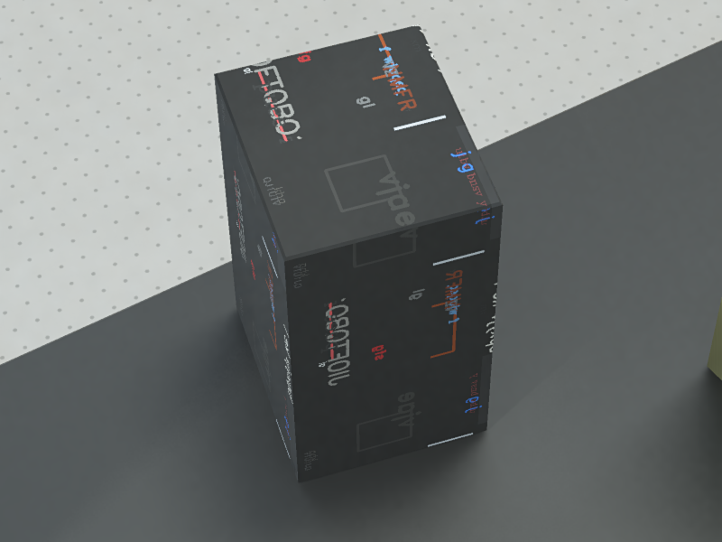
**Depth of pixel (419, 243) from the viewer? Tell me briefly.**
Roughly 619mm from the viewpoint.

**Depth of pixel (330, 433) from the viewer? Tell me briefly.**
Roughly 685mm from the viewpoint.

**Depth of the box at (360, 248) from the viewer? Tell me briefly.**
Roughly 612mm from the viewpoint.

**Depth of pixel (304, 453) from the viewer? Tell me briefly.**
Roughly 690mm from the viewpoint.

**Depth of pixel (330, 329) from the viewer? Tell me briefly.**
Roughly 639mm from the viewpoint.

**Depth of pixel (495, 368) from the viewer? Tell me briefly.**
Roughly 731mm from the viewpoint.

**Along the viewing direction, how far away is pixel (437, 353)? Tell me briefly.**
About 668mm.

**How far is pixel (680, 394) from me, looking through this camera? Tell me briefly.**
724mm or so.

